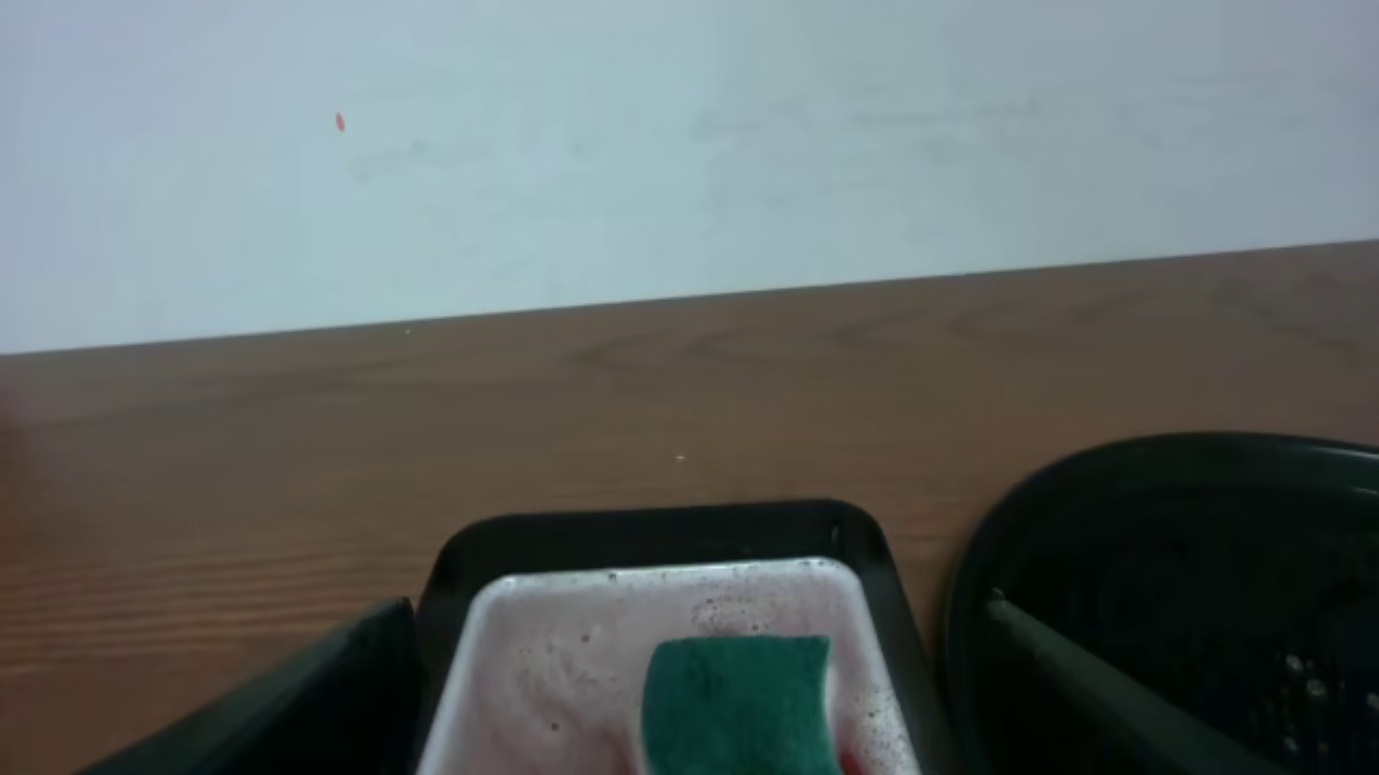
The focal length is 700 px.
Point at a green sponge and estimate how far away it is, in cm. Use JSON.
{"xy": [735, 722], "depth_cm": 22.8}
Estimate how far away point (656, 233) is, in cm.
57.5
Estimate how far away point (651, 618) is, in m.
0.296
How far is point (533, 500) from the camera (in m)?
0.385
